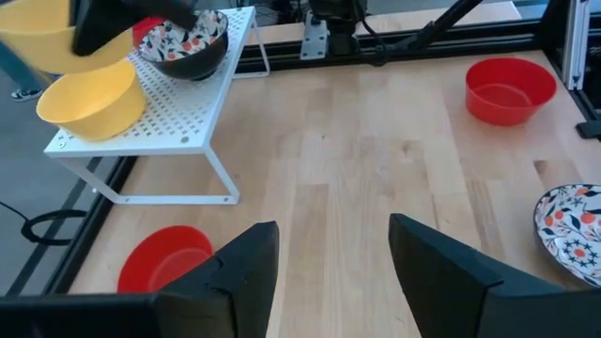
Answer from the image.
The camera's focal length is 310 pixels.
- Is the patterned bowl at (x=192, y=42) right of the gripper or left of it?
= left
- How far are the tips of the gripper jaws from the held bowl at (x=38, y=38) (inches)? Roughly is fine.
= 12
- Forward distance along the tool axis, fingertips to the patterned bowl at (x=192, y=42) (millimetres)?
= 350
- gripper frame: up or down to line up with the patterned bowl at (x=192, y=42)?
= up
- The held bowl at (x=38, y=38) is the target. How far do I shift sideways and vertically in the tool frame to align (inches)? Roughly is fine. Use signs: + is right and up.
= (-9, 3)
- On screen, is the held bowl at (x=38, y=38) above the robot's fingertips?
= yes
